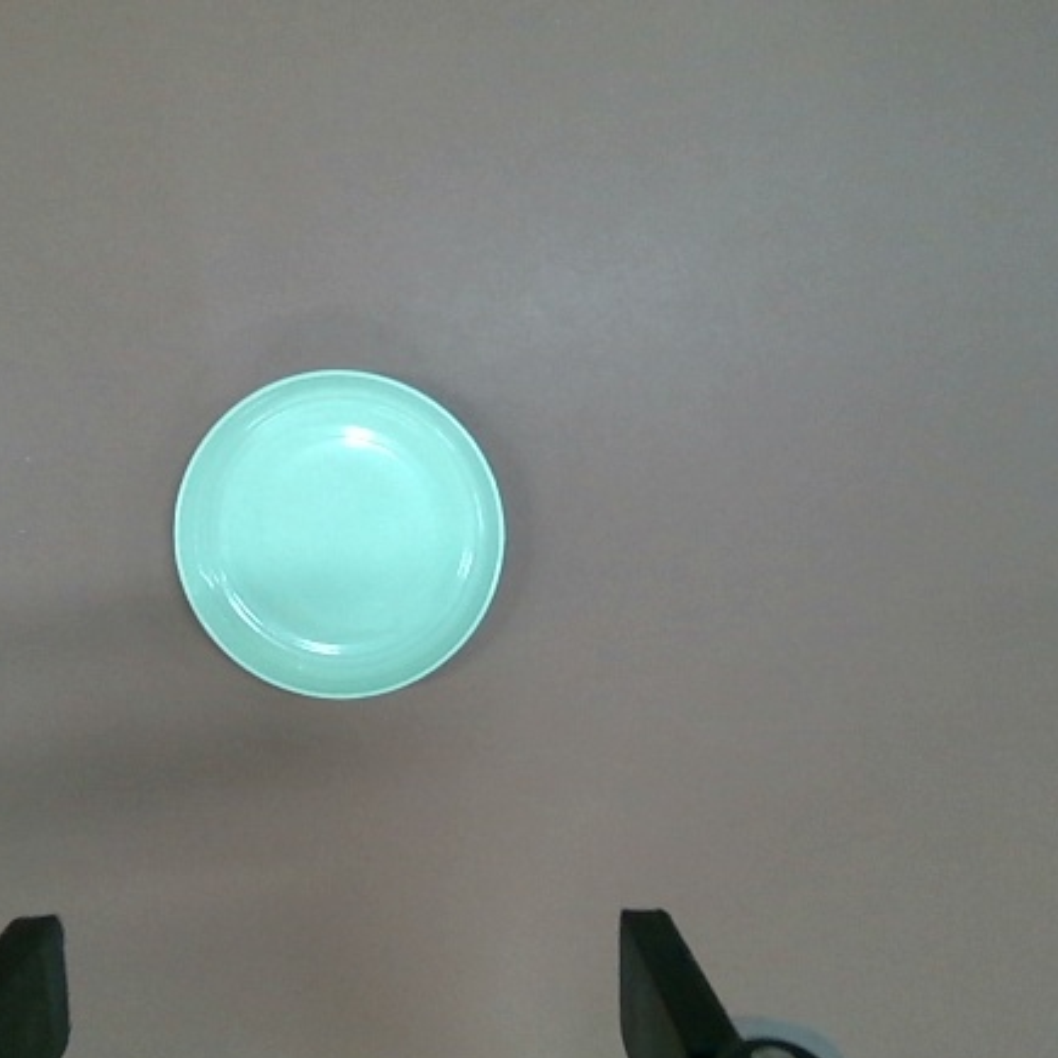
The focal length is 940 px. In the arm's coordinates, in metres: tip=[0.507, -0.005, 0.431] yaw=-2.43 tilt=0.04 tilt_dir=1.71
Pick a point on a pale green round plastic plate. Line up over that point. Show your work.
Pale green round plastic plate: pixel (341, 533)
Spot straight below the gripper: (396, 577)
Gap right in the image ≈ -0.034 m
Gap up in the image ≈ 0.028 m
Image right, in the arm's axes = (cos(yaw), sin(yaw)) = (cos(-2.43), sin(-2.43)) = (-0.757, -0.653)
Image up, in the arm's axes = (-sin(yaw), cos(yaw)) = (0.653, -0.757)
Move = gap right · image right + gap up · image up = -0.034 · (-0.757, -0.653) + 0.028 · (0.653, -0.757) = (0.044, 0.001) m
New position = tip + move = (0.507, -0.005) + (0.044, 0.001) = (0.551, -0.004) m
Distance to move = √(0.044² + 0.001²) = 0.044 m
Lined up before moving (within 0.02 m)? 0.044 ≥ 0.02, so no
